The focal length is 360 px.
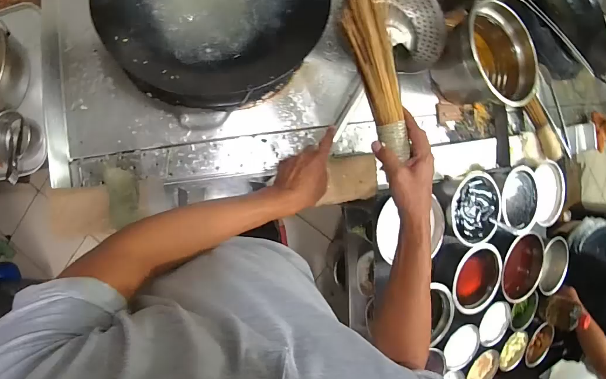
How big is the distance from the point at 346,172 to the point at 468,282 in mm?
383

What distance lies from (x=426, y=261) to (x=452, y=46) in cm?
53.6

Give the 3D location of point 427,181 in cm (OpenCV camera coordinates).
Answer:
(17.7, -0.9, 48.5)

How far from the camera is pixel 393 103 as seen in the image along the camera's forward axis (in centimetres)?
49.7

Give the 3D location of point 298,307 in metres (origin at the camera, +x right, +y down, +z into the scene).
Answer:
(0.000, 0.118, 0.350)

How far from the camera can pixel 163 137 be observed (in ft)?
2.33

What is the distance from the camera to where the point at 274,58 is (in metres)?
0.61

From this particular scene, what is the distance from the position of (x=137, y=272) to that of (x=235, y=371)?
205 millimetres

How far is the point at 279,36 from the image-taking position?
2.014 ft

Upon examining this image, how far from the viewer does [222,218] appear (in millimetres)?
457

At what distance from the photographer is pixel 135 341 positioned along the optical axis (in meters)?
0.22

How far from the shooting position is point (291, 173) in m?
0.57

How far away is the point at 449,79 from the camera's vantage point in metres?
0.81

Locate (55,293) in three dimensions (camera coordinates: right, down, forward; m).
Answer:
(-0.203, 0.095, 0.244)

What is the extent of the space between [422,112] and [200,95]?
53.3 centimetres

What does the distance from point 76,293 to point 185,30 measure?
0.54 metres

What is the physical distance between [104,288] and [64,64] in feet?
2.05

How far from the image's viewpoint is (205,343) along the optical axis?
0.808ft
